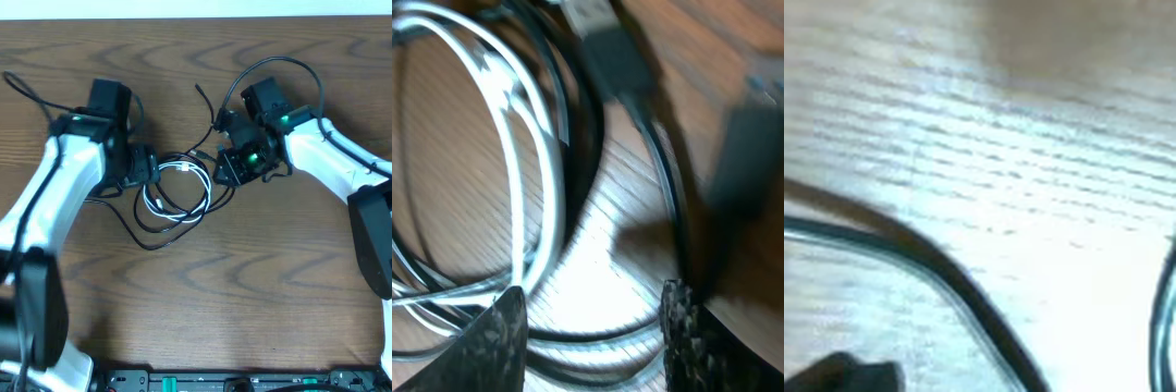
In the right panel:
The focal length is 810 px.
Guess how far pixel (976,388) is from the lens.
0.188 m
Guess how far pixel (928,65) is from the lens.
0.164 m
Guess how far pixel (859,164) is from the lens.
0.174 m
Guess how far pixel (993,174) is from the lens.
0.169 m
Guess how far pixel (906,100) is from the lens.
0.167 m
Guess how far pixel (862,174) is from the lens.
0.175 m
